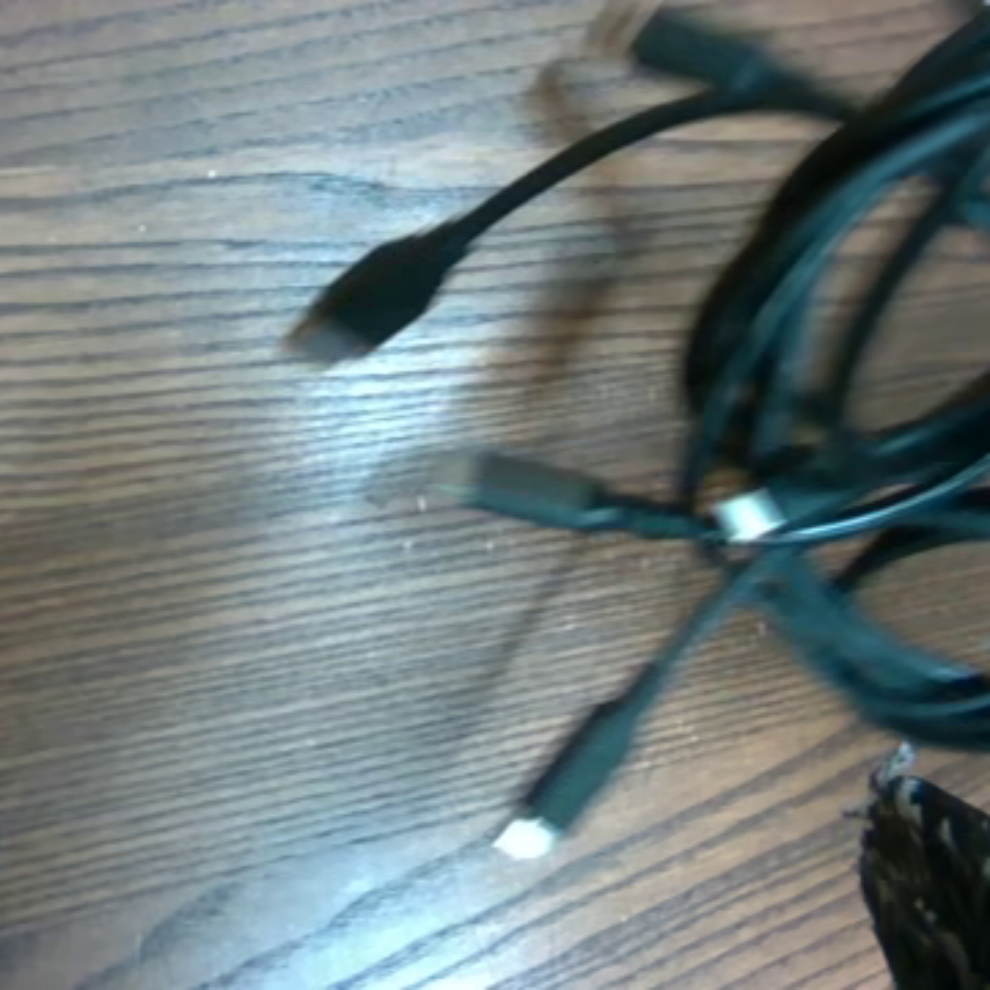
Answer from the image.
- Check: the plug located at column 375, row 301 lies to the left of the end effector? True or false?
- True
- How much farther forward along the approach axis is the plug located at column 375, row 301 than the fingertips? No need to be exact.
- About 14 centimeters.
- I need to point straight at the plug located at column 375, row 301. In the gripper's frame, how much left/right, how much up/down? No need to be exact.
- 2 centimeters to the left / 2 centimeters up.
